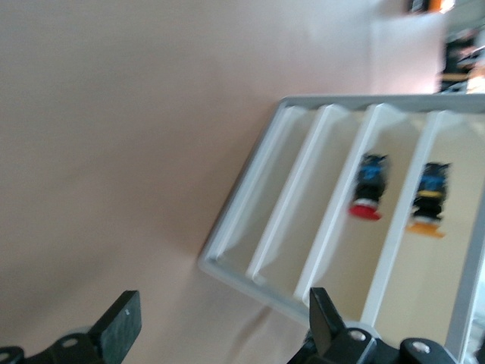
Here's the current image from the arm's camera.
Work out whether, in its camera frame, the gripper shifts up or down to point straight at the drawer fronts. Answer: up
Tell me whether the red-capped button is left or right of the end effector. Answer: right
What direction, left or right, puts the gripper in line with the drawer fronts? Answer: right
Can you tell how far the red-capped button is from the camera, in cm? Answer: 35
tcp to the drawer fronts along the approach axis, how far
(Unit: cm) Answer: 22
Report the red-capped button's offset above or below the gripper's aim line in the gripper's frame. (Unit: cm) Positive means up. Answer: 4
